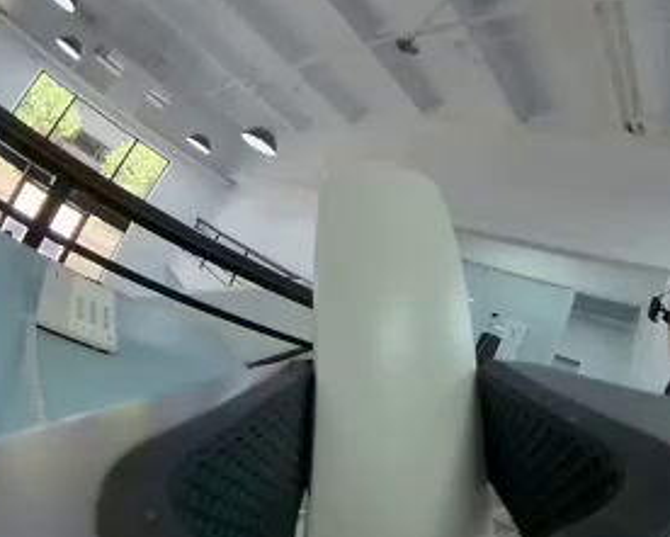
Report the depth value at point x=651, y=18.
1.53 m.
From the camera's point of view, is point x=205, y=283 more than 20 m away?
No.
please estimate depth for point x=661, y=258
2.34 m.
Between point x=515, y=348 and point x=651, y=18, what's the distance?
4.37 m.
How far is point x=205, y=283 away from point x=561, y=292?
6.58 m.
